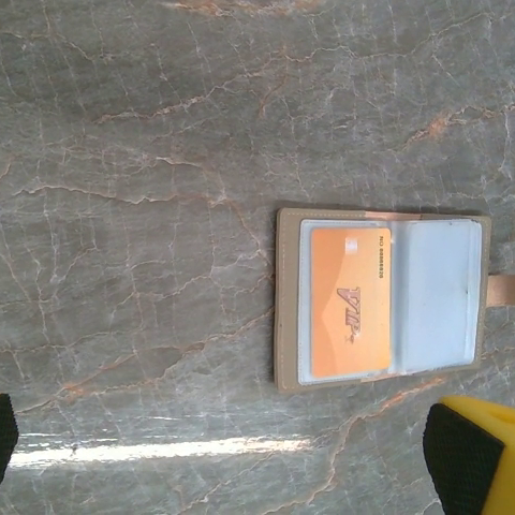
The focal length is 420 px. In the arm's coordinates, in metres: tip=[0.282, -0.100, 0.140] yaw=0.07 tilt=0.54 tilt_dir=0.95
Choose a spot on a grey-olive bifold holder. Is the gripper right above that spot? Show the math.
Grey-olive bifold holder: pixel (435, 306)
Spot straight below the gripper: (132, 317)
Offset right in the image ≈ 0.184 m
Offset up in the image ≈ -0.004 m
Image right, in the arm's axes = (cos(yaw), sin(yaw)) = (cos(0.07), sin(0.07)) = (0.998, 0.070)
Image up, in the arm's axes = (-sin(yaw), cos(yaw)) = (-0.070, 0.998)
Move = offset right * image right + offset up * image up = 0.184 * (0.998, 0.070) + (-0.004) * (-0.070, 0.998) = (0.184, 0.009) m
New position = tip + move = (0.282, -0.100) + (0.184, 0.009) = (0.466, -0.091) m
Distance to move = sqrt(0.184^2 + 0.009^2) = 0.184 m
Lined up (within 0.02 m)? 0.184 >= 0.02, so no
